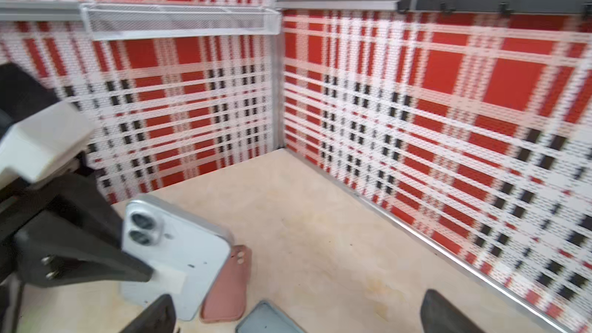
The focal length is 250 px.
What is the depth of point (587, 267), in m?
0.409
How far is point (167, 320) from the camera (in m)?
0.087
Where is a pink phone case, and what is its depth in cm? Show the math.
Pixel: (224, 302)
Edge pixels: (216, 321), (251, 252)
Size in the image = √((251 − 216)² + (321 − 252)²) = 77 px
Real size ≈ 13.9 cm
Depth = focal length × real size ÷ size in the image = 250 × 13.9 ÷ 77 = 45.1 cm
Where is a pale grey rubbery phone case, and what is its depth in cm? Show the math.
Pixel: (183, 245)
Edge pixels: (122, 239), (213, 281)
Size in the image = √((213 − 122)² + (281 − 239)²) = 100 px
Real size ≈ 6.8 cm
Depth = focal length × real size ÷ size in the image = 250 × 6.8 ÷ 100 = 17.0 cm
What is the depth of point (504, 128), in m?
0.439
